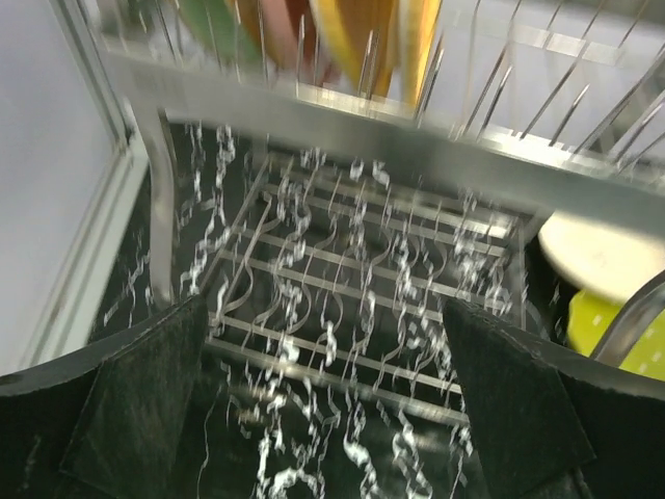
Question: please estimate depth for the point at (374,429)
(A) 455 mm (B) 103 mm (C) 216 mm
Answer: (A) 455 mm

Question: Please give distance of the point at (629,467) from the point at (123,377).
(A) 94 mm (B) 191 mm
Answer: (A) 94 mm

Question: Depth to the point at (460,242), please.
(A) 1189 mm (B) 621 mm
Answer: (B) 621 mm

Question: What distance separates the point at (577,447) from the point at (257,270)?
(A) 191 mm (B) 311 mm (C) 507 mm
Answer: (C) 507 mm

